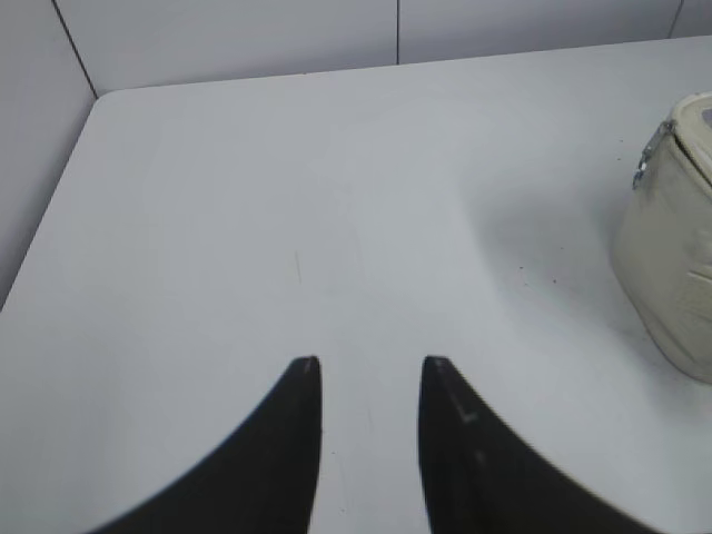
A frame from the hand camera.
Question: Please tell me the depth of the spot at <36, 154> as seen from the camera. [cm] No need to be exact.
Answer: Around 56 centimetres

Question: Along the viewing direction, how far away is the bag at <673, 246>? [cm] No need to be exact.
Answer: Around 36 centimetres

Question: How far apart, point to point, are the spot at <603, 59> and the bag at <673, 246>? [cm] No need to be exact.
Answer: Around 42 centimetres

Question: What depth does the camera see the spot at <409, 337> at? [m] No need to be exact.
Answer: Around 0.42 metres

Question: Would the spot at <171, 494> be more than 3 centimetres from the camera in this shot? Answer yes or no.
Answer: Yes

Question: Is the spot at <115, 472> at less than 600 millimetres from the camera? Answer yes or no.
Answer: Yes

